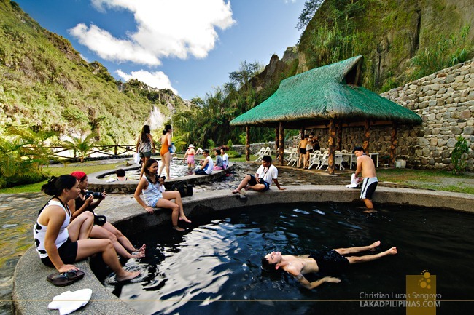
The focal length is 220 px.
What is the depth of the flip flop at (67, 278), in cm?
195.5
